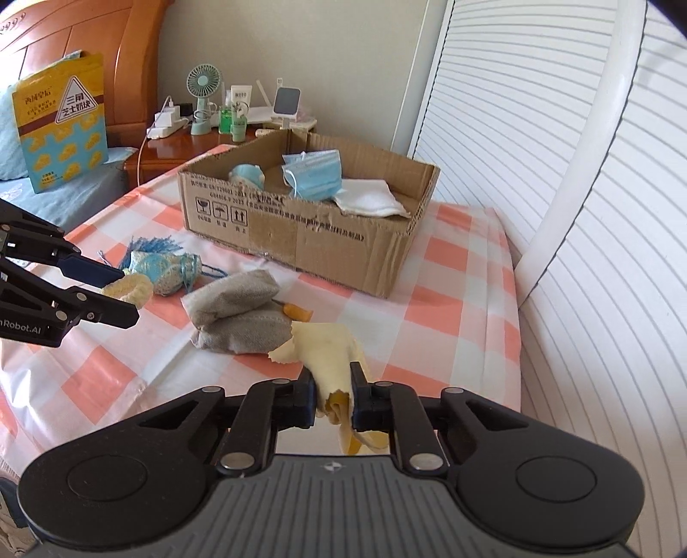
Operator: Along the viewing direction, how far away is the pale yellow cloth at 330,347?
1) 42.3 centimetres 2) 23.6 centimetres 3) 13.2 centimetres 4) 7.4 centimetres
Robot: 3
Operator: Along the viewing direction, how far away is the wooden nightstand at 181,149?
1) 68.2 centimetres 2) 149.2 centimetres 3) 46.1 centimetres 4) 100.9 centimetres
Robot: 1
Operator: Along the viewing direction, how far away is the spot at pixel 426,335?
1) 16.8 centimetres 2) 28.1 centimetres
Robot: 2
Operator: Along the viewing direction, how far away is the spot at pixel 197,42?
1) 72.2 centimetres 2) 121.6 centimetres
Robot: 1
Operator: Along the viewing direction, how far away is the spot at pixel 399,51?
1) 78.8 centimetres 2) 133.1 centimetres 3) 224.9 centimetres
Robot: 1
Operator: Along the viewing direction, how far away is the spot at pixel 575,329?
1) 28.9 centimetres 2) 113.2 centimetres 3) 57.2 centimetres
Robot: 1
